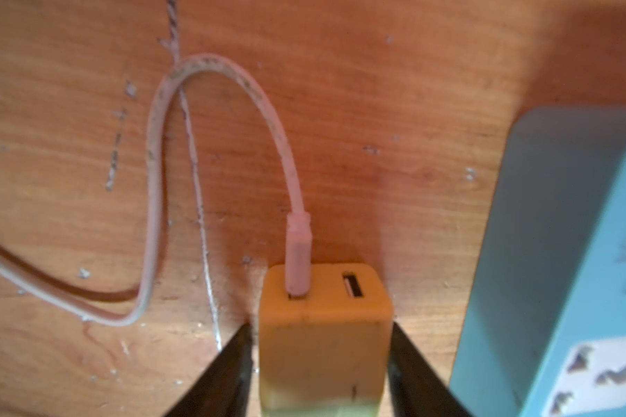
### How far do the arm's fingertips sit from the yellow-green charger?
approx. 2.8 cm

